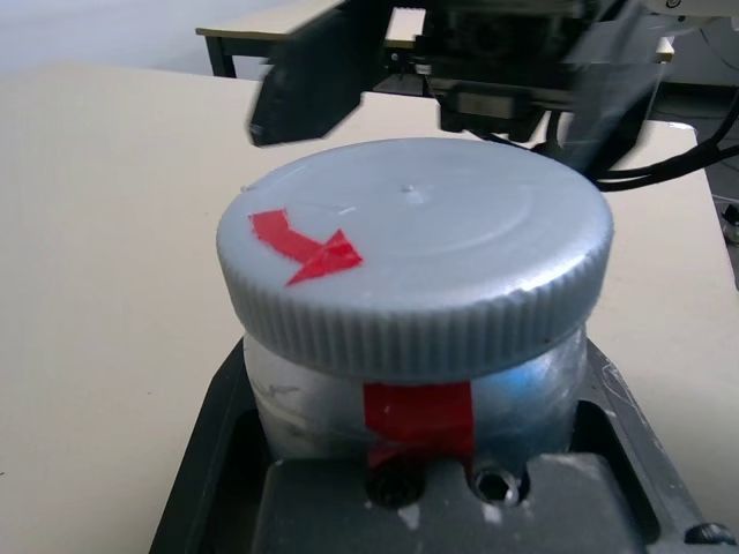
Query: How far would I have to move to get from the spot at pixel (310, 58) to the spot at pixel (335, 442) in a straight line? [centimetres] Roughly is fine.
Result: 12
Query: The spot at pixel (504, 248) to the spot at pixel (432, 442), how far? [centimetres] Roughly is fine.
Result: 3
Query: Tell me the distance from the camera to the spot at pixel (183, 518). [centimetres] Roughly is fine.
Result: 6
